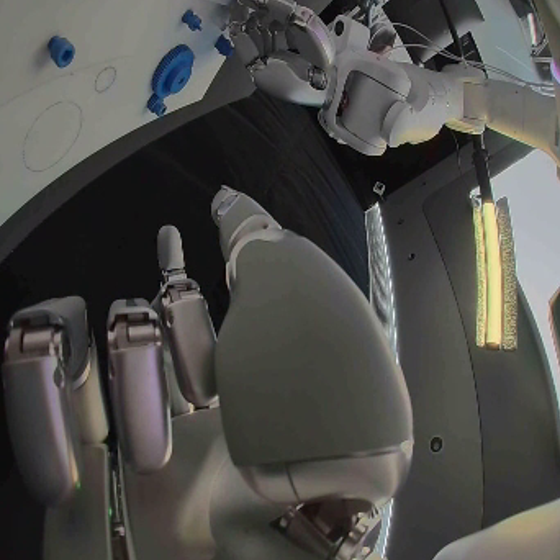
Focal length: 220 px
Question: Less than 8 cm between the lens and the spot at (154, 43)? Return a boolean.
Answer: False

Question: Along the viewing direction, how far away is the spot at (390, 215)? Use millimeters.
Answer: 2415 mm

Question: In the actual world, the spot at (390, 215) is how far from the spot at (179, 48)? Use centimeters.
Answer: 266.5 cm

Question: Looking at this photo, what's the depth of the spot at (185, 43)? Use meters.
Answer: 0.186 m

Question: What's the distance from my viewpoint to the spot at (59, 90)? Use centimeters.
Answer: 8.4 cm

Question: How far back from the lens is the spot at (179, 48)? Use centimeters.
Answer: 17.9 cm

